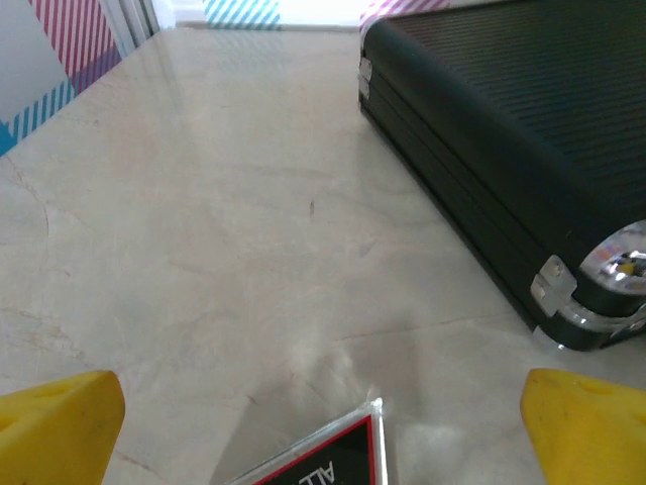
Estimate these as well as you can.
Question: Measure the straight-line distance from pixel (200, 47) to pixel (482, 290). In cm, please. Answer in JSON.
Answer: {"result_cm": 35.8}

Question: Could you figure out which of pixel (221, 68) and pixel (313, 464) is farther away? Answer in JSON.
Answer: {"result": "pixel (221, 68)"}

Question: Checking: how far is pixel (406, 325) from my camera right now, in cm? Answer in JSON.
Answer: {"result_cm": 16.7}

